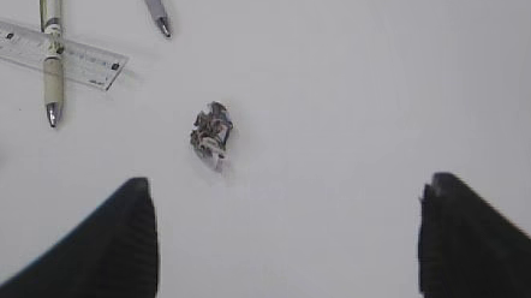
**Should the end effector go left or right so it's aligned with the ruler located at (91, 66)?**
left

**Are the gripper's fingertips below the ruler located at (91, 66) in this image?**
Yes.

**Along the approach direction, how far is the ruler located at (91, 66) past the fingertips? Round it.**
That'd be 29 cm.

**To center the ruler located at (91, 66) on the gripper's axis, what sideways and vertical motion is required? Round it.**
It's 13 cm left and 10 cm down.

